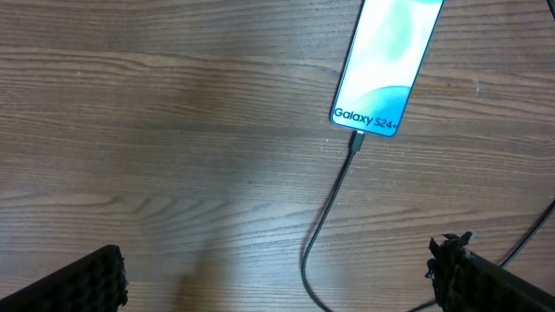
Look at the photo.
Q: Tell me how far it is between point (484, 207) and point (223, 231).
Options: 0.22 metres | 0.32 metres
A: 0.32 metres
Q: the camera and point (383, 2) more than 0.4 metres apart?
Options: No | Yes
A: No
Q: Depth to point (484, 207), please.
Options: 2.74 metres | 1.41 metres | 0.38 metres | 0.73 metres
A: 0.38 metres
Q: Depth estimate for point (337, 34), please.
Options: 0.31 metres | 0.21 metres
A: 0.31 metres
